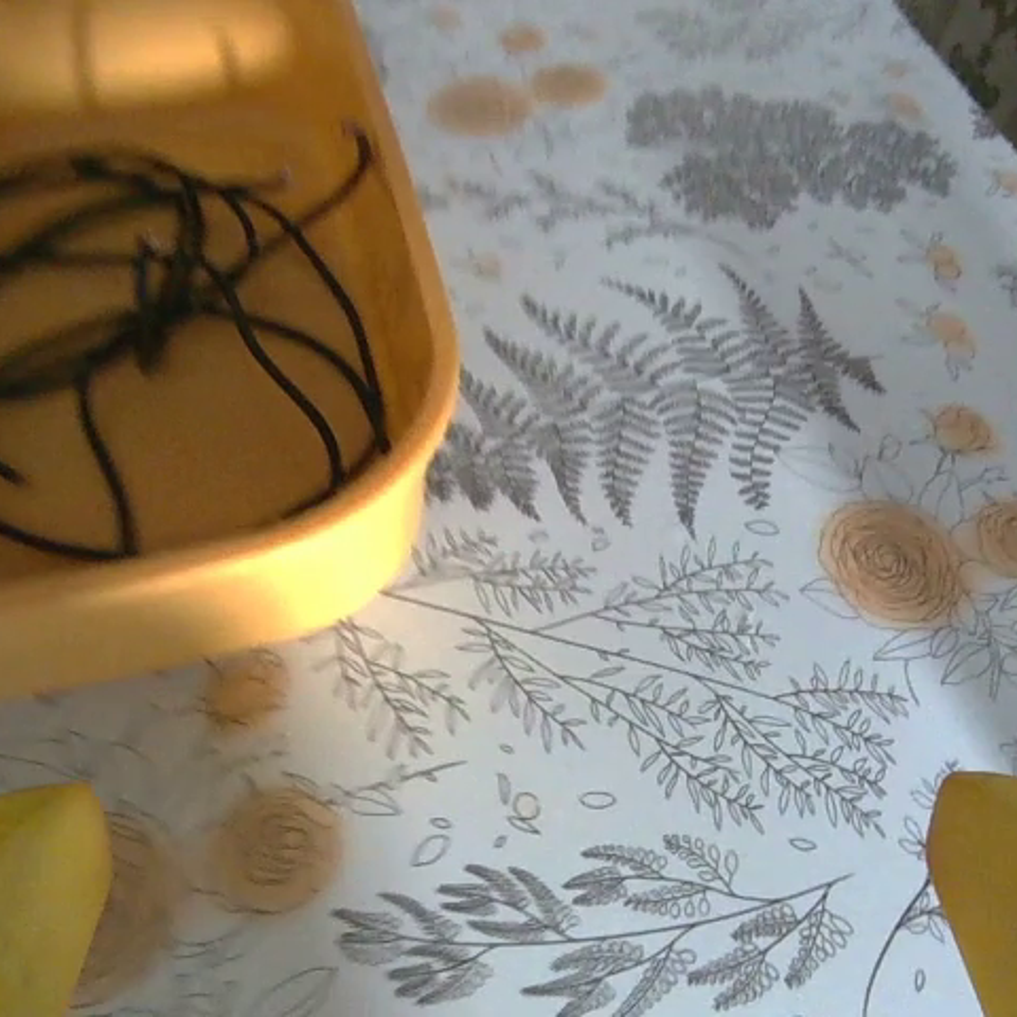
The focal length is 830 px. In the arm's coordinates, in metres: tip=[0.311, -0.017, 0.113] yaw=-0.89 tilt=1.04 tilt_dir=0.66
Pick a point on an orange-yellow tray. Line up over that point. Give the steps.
Orange-yellow tray: pixel (206, 583)
Going straight down, the gripper lands at: (502, 939)
Offset right in the image ≈ -0.056 m
Offset up in the image ≈ 0.053 m
Image right, in the arm's axes = (cos(yaw), sin(yaw)) = (cos(-0.89), sin(-0.89)) = (0.629, -0.777)
Image up, in the arm's axes = (-sin(yaw), cos(yaw)) = (0.777, 0.629)
Move = offset right · image right + offset up · image up = -0.056 · (0.629, -0.777) + 0.053 · (0.777, 0.629) = (0.006, 0.077) m
New position = tip + move = (0.311, -0.017) + (0.006, 0.077) = (0.317, 0.060) m
Length of the move = √(0.006² + 0.077²) = 0.077 m
Lined up already (within 0.02 m)? 0.077 ≥ 0.02, so no
